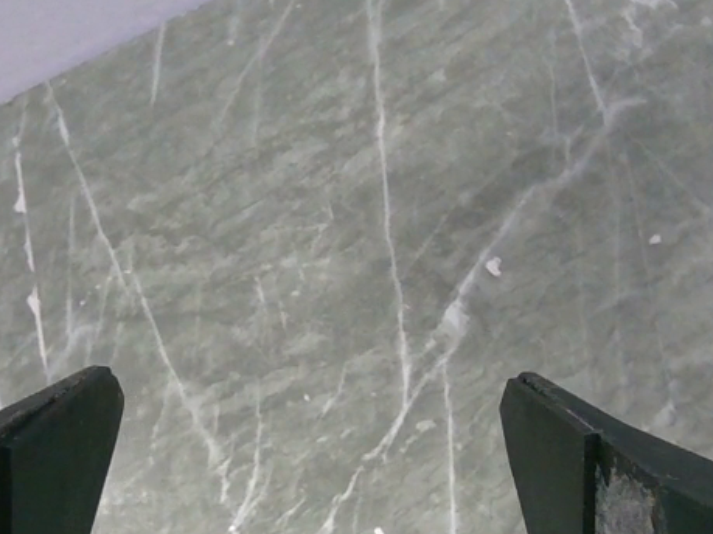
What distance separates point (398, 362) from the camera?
335 millimeters

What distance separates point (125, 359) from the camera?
375 millimeters

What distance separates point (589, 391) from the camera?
309 millimeters

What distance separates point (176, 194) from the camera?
407 millimeters

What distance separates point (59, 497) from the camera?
117 millimeters

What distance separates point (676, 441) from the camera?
292 millimeters

